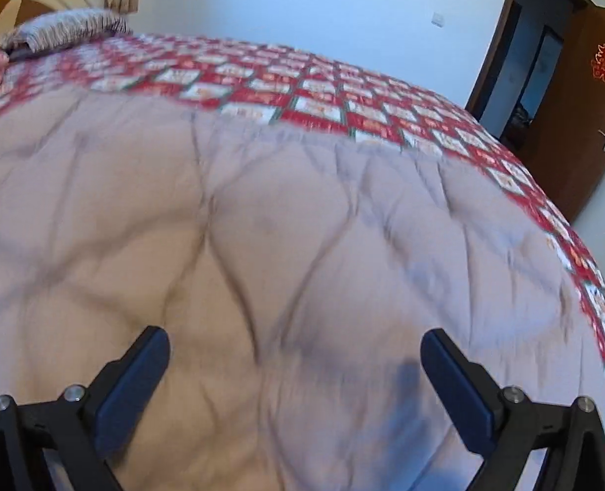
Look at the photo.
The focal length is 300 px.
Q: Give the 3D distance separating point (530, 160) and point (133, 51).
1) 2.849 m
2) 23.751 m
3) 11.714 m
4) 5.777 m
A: 1
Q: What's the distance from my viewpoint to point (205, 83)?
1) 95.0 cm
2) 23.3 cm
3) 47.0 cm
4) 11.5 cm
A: 3
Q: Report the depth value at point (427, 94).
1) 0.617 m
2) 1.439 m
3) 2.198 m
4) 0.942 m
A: 4
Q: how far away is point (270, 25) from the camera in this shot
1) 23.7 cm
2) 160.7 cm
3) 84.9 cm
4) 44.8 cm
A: 2
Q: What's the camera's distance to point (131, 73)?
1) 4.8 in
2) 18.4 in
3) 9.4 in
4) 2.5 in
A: 2
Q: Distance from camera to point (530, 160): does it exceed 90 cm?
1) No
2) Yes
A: 2
